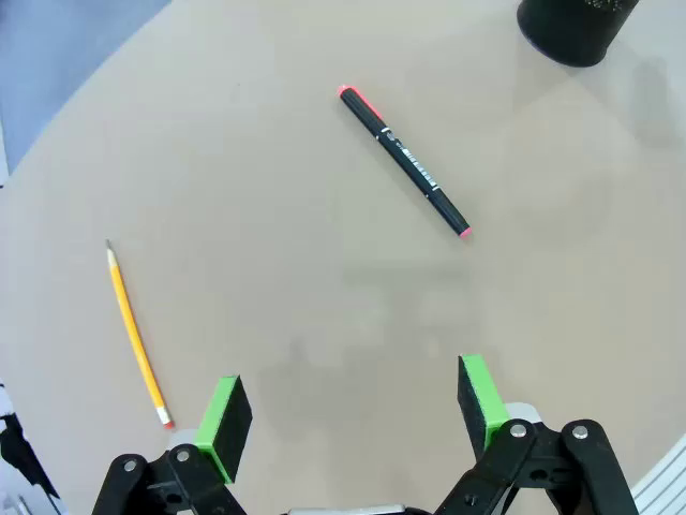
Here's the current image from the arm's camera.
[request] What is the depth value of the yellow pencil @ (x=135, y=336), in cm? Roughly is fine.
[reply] Roughly 27 centimetres.
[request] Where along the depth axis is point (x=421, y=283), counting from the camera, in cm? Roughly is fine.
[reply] Roughly 25 centimetres.
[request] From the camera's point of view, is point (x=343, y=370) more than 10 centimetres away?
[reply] Yes.
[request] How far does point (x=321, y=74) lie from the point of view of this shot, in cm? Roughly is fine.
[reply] Roughly 27 centimetres.
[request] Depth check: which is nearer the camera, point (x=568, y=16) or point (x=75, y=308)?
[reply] Point (x=568, y=16).
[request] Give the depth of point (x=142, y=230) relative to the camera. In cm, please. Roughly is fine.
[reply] Roughly 28 centimetres.
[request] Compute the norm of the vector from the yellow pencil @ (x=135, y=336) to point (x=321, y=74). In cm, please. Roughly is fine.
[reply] Roughly 25 centimetres.
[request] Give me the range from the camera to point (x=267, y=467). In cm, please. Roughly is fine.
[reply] Roughly 25 centimetres.
